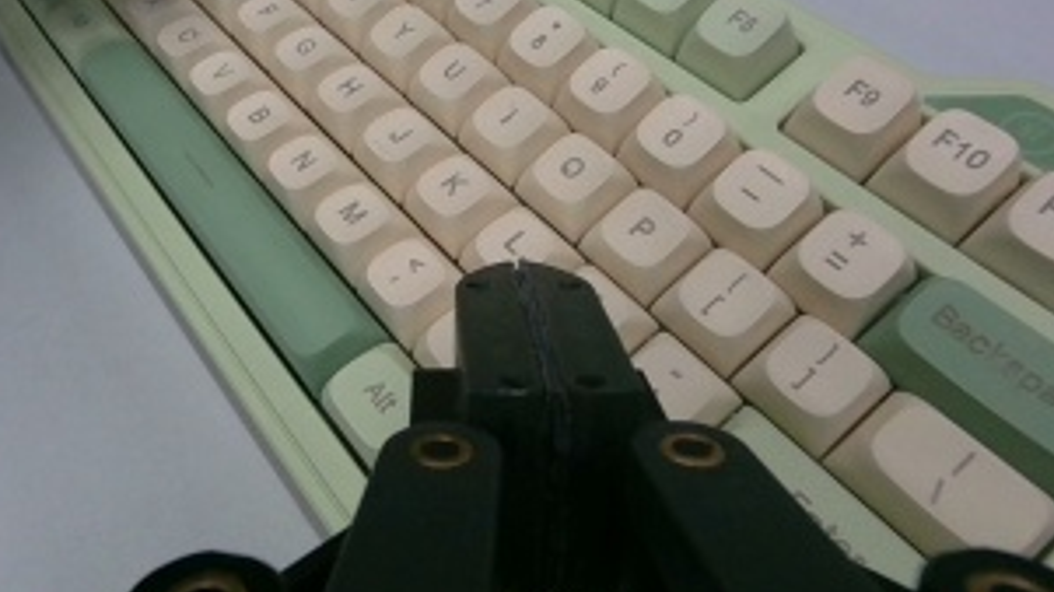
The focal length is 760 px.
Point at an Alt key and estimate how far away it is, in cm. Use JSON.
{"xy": [369, 390], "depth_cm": 13.5}
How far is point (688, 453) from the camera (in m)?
0.068
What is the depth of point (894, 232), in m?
0.133
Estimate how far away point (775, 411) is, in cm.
12.2
